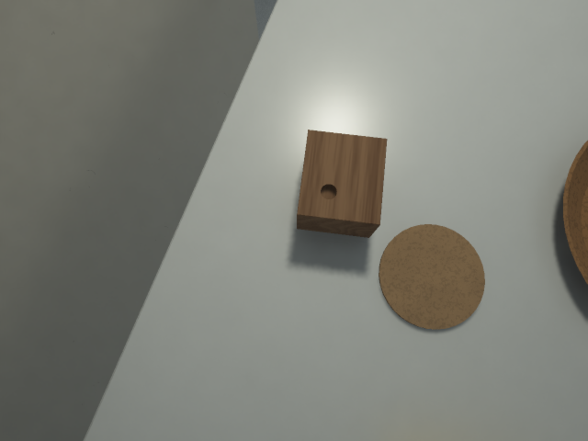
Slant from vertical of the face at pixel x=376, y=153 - 90°
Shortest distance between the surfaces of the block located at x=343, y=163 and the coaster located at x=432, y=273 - 0.017 m
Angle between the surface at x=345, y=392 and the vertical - 90°
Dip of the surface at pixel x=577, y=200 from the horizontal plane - 39°
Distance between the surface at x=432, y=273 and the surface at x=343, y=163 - 0.124 m
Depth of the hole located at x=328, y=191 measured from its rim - 0.006 m
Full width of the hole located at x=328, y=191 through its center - 0.013 m
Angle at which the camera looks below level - 76°
